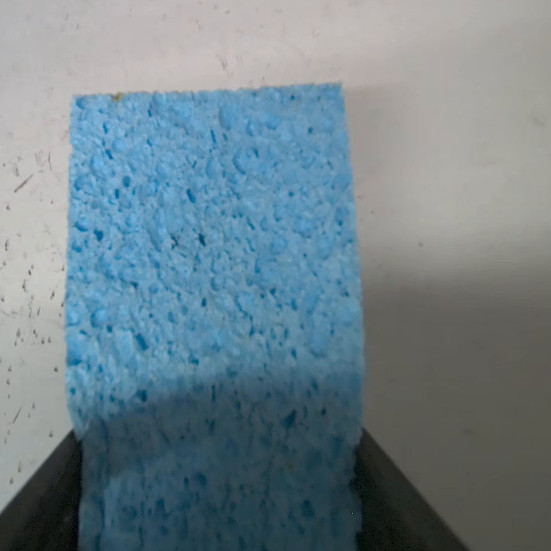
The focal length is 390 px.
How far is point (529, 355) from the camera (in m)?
0.133
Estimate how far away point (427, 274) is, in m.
0.145
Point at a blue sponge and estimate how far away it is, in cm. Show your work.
Position in the image: (215, 334)
Opposite edges: (67, 332), (362, 328)
Size in the image = sqrt((362 - 67)^2 + (332 - 328)^2) = 295 px
Physical size ≈ 7.0 cm
Distance from the camera = focal length * physical size / size in the image = 390 * 7.0 / 295 = 9.3 cm
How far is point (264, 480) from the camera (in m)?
0.083
